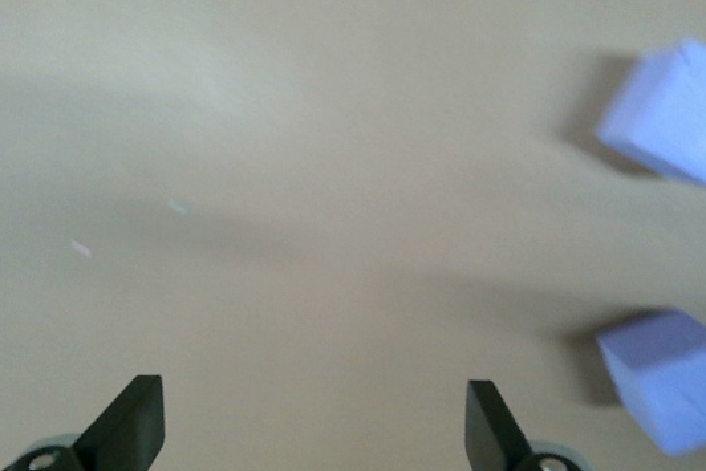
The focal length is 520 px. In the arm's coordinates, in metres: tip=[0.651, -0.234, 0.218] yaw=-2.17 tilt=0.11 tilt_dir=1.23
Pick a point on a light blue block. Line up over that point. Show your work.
Light blue block: pixel (686, 116)
Going straight down, the gripper lands at: (367, 259)
Offset right in the image ≈ 0.186 m
Offset up in the image ≈ 0.097 m
Image right, in the arm's axes = (cos(yaw), sin(yaw)) = (cos(-2.17), sin(-2.17)) = (-0.564, -0.826)
Image up, in the arm's axes = (-sin(yaw), cos(yaw)) = (0.826, -0.564)
Move = offset right × image right + offset up × image up = 0.186 × (-0.564, -0.826) + 0.097 × (0.826, -0.564) = (-0.025, -0.208) m
Target = tip + move = (0.651, -0.234) + (-0.025, -0.208) = (0.626, -0.442) m
Length of the move = √((-0.025)² + (-0.208)²) = 0.209 m
Lined up before the move (within 0.02 m)? 0.209 ≥ 0.02, so no
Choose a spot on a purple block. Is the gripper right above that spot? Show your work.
Purple block: pixel (678, 377)
Going straight down, the gripper lands at: (367, 259)
Offset right in the image ≈ 0.193 m
Offset up in the image ≈ -0.059 m
Image right, in the arm's axes = (cos(yaw), sin(yaw)) = (cos(-2.17), sin(-2.17)) = (-0.564, -0.826)
Image up, in the arm's axes = (-sin(yaw), cos(yaw)) = (0.826, -0.564)
Move = offset right × image right + offset up × image up = 0.193 × (-0.564, -0.826) + (-0.059) × (0.826, -0.564) = (-0.158, -0.126) m
Target = tip + move = (0.651, -0.234) + (-0.158, -0.126) = (0.493, -0.360) m
Length of the move = √((-0.158)² + (-0.126)²) = 0.202 m
Lined up (within 0.02 m)? 0.202 ≥ 0.02, so no
